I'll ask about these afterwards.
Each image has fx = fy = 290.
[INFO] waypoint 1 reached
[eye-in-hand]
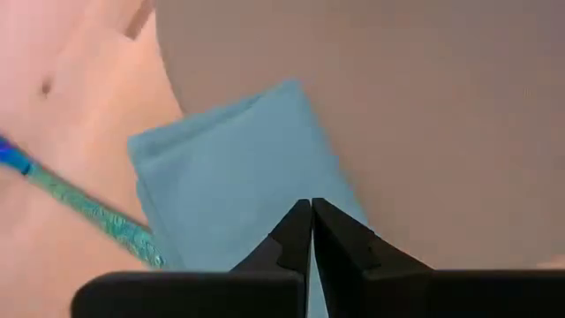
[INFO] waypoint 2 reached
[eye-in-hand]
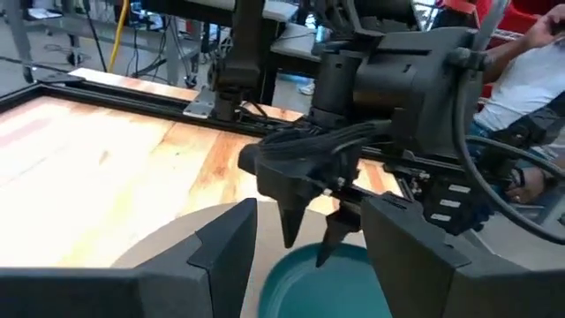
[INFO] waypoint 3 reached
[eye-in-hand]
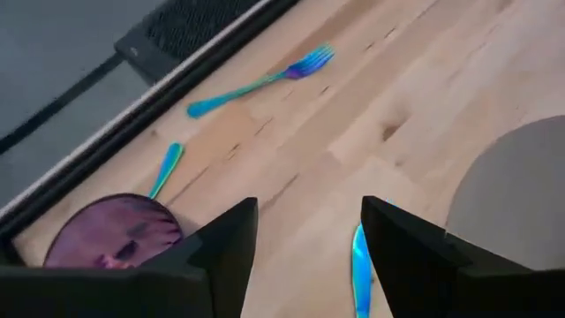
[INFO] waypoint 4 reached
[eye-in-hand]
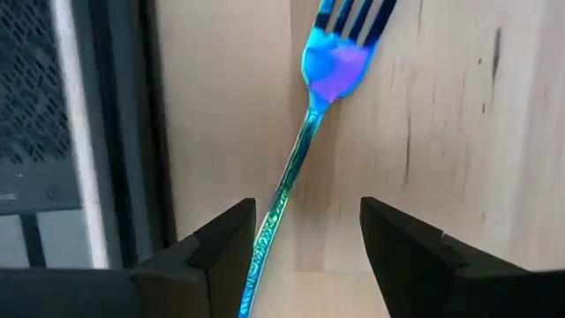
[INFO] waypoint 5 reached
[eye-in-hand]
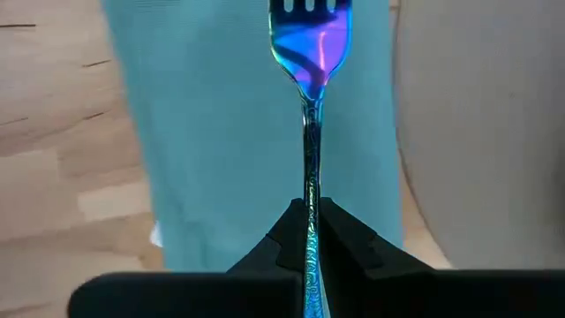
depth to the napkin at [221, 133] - 0.14 metres.
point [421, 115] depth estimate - 0.15 metres.
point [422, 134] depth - 0.16 metres.
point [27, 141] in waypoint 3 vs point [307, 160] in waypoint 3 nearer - Point [307, 160] in waypoint 3.
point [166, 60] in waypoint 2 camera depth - 2.59 metres.
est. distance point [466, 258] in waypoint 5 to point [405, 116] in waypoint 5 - 0.10 metres.
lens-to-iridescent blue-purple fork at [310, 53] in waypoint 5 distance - 0.09 metres.
